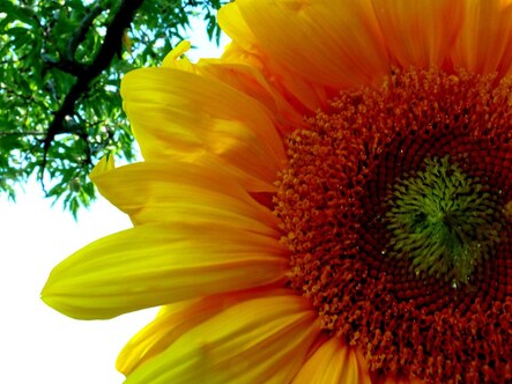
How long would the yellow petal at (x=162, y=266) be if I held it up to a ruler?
6.9 centimetres
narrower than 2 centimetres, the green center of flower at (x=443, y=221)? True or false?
false
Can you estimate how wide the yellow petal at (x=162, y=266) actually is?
2.4 centimetres
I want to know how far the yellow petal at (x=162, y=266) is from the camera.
31.9 centimetres
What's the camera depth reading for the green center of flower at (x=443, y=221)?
34.3 centimetres
